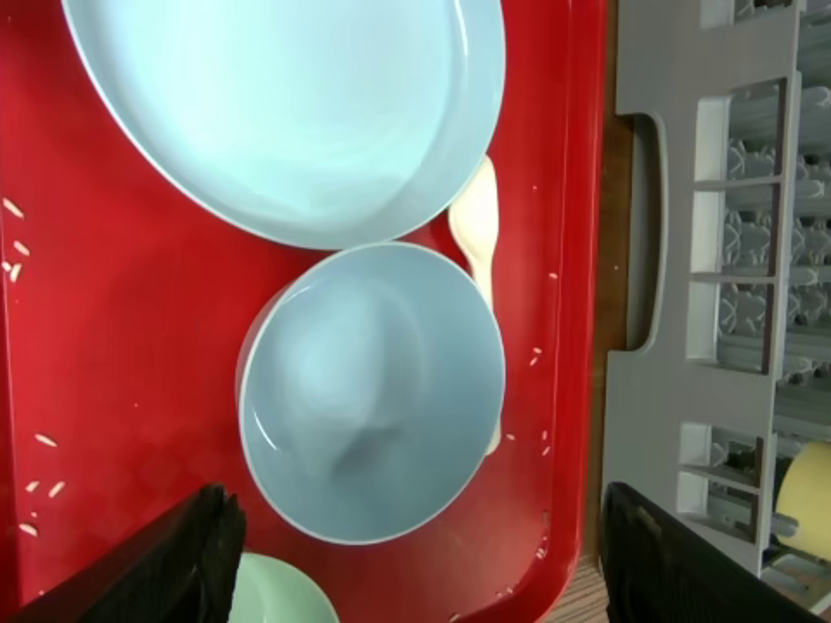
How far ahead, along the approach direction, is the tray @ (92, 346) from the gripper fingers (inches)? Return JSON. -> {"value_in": 4.1}
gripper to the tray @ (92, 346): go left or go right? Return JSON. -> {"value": "left"}
